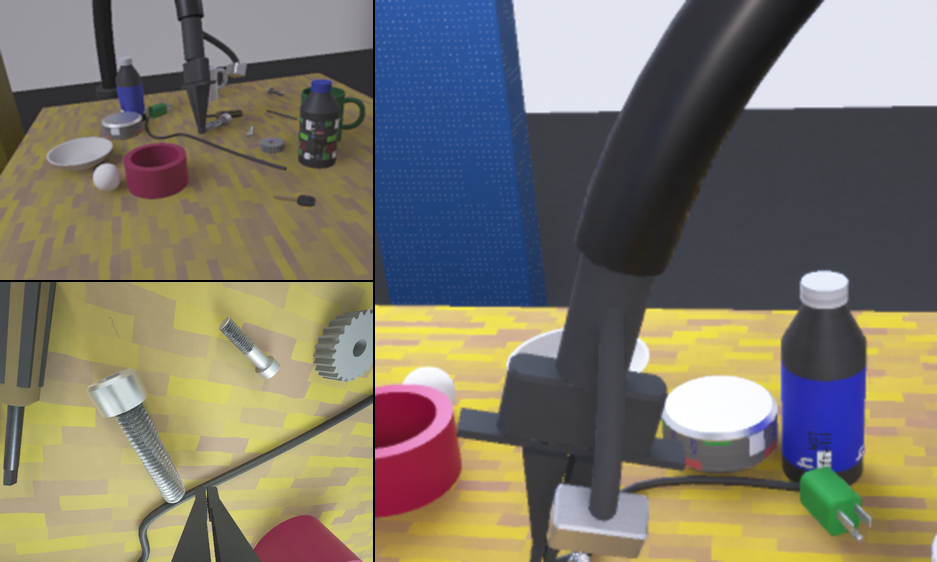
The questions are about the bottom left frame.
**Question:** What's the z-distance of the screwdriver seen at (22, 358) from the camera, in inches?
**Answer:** 2.7 in

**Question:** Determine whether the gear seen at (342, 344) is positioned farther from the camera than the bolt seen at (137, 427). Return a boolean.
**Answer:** true

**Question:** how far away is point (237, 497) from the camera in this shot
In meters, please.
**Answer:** 0.158 m

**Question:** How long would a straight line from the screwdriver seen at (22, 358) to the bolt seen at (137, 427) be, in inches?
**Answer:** 2.1 in

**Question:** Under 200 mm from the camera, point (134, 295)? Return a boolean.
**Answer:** true

